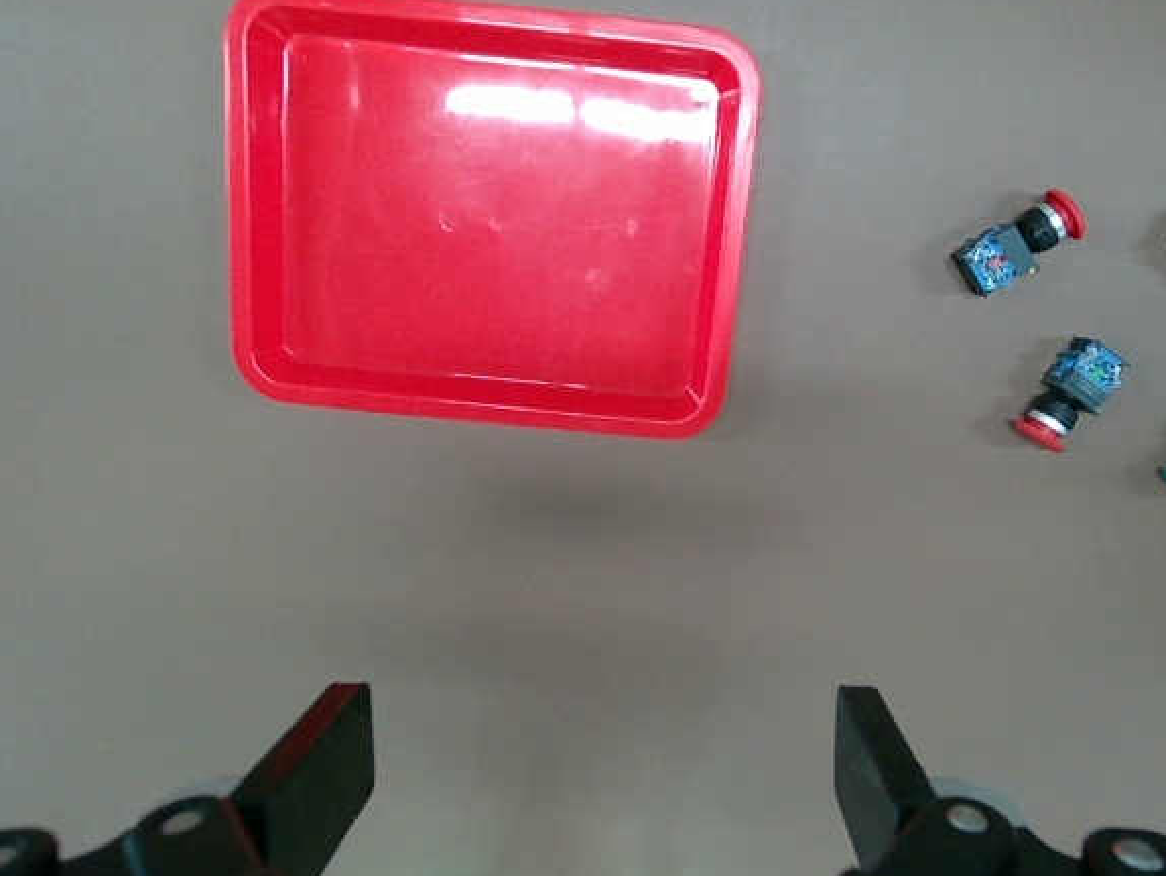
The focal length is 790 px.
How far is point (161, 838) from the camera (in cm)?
10.0
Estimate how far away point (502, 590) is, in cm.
59.4
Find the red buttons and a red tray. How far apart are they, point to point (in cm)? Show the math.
Red buttons: at (1020, 248), depth ≈ 51.4 cm
Red tray: at (486, 202), depth ≈ 52.9 cm
Offset in the image plane ≈ 35.5 cm
Depth offset = 52.9 - 51.4 = 1.5 cm
Straight-line distance = √(offset in the image plane² + depth offset²) = √(35.5² + 1.5²) = 35.5 cm
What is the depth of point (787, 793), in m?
0.639
